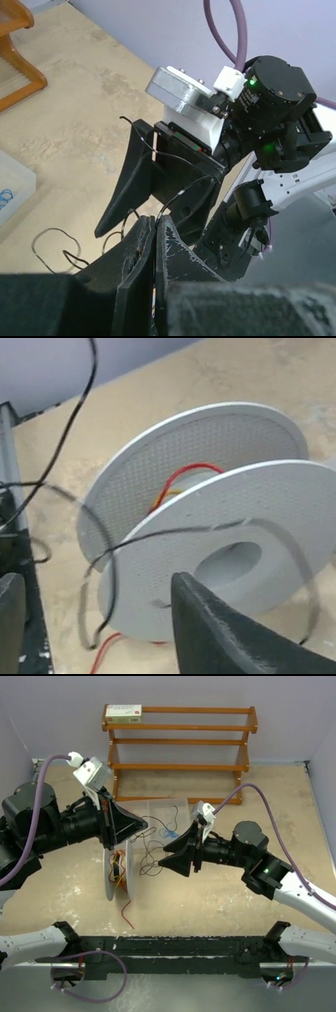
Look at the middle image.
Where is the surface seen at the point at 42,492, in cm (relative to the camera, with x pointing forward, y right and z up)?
(59.8, -16.3, 1.8)

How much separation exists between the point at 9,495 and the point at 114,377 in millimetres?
280

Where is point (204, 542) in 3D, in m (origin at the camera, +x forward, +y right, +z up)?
(0.316, 0.023, -0.024)

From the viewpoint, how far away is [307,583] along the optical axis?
41.7 centimetres

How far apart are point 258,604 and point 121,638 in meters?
0.13

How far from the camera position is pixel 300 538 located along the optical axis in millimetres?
358

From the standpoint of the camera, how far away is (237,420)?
34.0 cm

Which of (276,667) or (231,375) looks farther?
(231,375)

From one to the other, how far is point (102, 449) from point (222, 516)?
0.35 m

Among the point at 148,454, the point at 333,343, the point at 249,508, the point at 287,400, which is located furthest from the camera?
the point at 333,343

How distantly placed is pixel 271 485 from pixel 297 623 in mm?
176

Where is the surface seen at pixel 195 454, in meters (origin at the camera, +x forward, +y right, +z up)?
(0.344, 0.018, 0.036)

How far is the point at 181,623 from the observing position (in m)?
0.13

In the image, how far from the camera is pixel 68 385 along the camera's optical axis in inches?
29.20

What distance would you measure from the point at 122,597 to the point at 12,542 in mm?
248

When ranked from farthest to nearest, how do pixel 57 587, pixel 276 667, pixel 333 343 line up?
pixel 333 343, pixel 57 587, pixel 276 667

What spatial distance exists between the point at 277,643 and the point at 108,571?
221mm

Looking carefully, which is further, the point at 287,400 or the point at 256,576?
the point at 287,400

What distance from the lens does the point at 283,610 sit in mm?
435

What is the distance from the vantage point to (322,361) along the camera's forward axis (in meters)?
0.62

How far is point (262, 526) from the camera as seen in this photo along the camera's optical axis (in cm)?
32.9

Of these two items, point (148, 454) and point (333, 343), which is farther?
point (333, 343)

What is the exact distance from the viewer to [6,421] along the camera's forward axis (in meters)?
0.70
